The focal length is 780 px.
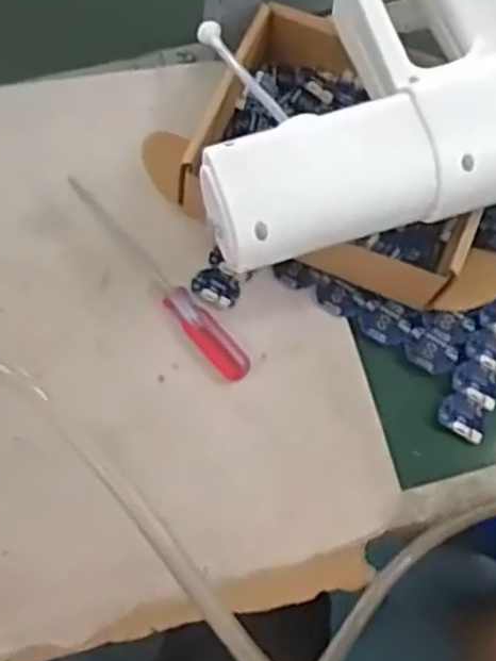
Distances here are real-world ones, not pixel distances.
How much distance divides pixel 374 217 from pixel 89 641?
26.2 centimetres

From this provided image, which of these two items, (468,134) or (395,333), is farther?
(395,333)

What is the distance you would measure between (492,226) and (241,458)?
0.213 meters

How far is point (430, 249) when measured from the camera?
469mm

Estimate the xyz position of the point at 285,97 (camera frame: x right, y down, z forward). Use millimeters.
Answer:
(23, -148, 491)

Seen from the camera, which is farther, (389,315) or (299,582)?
(389,315)

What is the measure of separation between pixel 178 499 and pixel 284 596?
75 millimetres

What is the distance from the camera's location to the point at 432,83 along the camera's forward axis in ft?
1.343

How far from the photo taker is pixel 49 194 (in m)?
0.486

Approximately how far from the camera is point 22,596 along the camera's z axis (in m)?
0.410

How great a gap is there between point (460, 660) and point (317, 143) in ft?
3.066

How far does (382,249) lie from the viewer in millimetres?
463

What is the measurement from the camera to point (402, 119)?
39.3cm

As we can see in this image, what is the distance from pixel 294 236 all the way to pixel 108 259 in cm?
14.3

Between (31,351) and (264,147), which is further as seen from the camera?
(31,351)

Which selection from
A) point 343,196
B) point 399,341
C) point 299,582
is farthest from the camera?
point 399,341

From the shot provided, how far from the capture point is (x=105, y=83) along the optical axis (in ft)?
1.692

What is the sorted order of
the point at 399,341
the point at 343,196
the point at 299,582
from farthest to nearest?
the point at 399,341
the point at 299,582
the point at 343,196

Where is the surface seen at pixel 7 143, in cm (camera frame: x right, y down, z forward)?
(-15.7, -12.3, 48.9)

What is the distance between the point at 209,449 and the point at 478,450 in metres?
0.154

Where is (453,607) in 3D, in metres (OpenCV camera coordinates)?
(0.278, 0.378, 1.140)

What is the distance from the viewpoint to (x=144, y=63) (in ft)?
1.785

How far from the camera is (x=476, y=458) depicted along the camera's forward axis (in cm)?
46.7
